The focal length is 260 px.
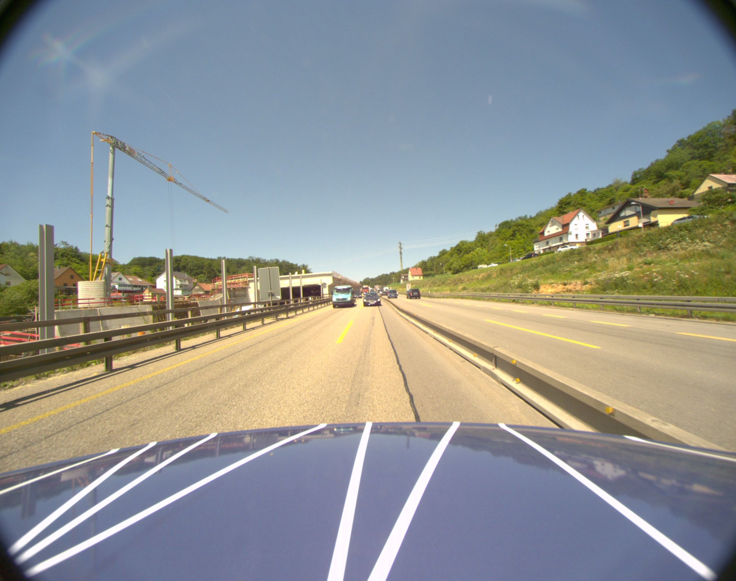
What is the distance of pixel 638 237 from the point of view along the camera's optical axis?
31.6 metres

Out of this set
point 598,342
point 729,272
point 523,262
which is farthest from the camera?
point 523,262

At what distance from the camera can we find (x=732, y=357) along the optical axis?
18.4ft

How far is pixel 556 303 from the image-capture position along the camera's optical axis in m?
21.3

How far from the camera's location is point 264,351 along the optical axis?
753 cm

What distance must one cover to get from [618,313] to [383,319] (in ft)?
41.3

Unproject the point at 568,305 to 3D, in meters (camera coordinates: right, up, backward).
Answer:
(13.74, -0.84, -17.87)

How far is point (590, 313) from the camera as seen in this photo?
14.5 metres

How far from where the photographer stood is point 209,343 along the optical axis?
9.24m

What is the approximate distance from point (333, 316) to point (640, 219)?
71218 millimetres

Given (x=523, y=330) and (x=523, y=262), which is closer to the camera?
(x=523, y=330)

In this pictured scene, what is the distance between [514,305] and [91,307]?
46.4 meters

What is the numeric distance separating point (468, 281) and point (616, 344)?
70357mm

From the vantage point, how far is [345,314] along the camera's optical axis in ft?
62.0

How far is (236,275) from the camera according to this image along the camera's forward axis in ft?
195

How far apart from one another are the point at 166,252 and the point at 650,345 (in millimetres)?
19510

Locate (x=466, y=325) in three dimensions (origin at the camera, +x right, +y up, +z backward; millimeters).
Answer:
(4285, -1419, -11466)

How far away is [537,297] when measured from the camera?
2432cm

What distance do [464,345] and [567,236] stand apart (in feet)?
279

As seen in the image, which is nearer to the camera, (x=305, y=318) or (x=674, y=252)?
(x=305, y=318)

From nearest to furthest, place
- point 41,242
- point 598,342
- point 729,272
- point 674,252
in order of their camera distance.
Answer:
point 598,342, point 41,242, point 729,272, point 674,252

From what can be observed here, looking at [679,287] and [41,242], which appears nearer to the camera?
[41,242]

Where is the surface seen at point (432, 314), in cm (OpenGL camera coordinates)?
(403, -137, -1654)
